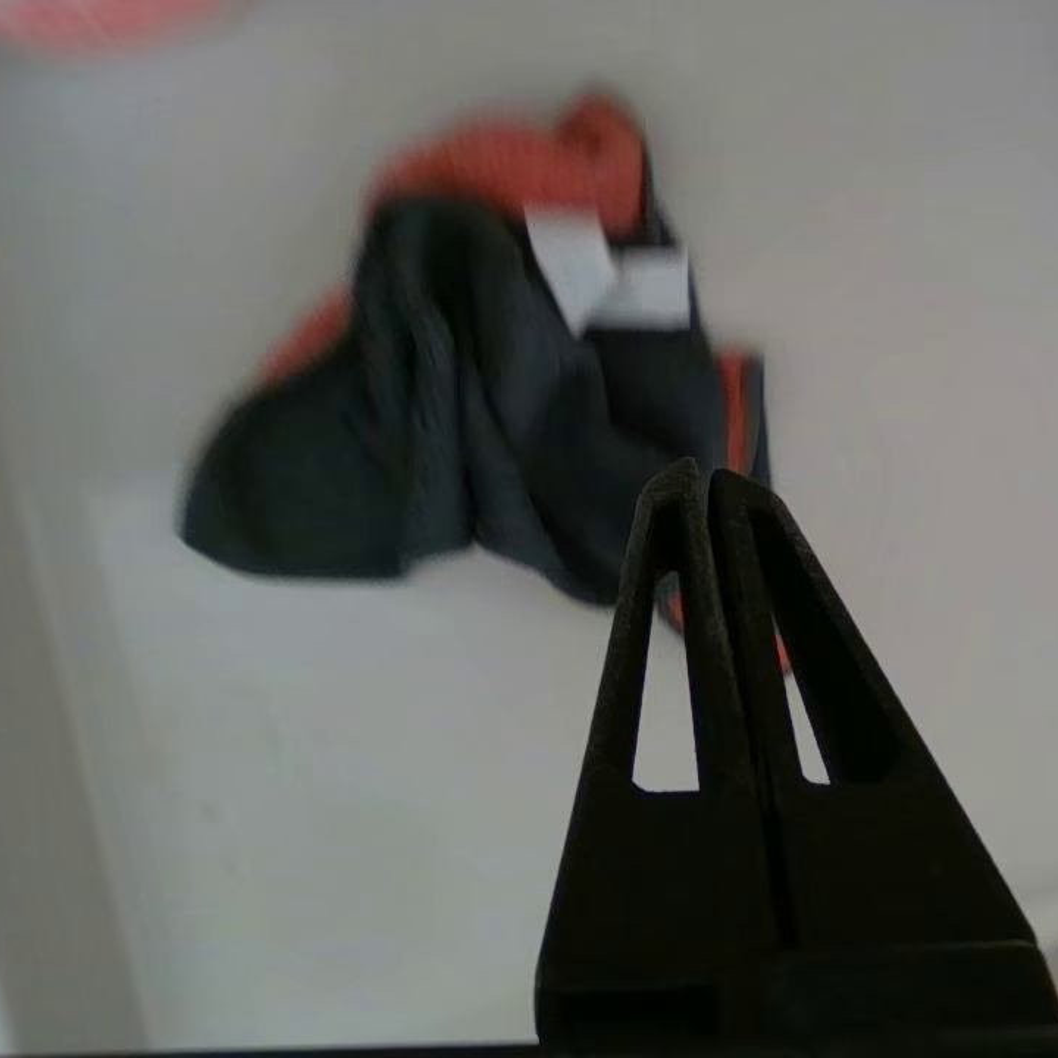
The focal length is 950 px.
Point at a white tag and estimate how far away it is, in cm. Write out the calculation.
Pixel: (566, 229)
Edges: (557, 211), (595, 311)
Span in the image = sqrt((595 - 557)^2 + (311 - 211)^2) = 107 px
Actual span: about 3.1 cm
Depth = focal length * actual span / span in the image = 950 * 3.1 / 107 = 27.5 cm
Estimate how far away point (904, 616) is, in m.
0.315
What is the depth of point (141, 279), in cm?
29.4
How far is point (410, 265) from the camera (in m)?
0.262
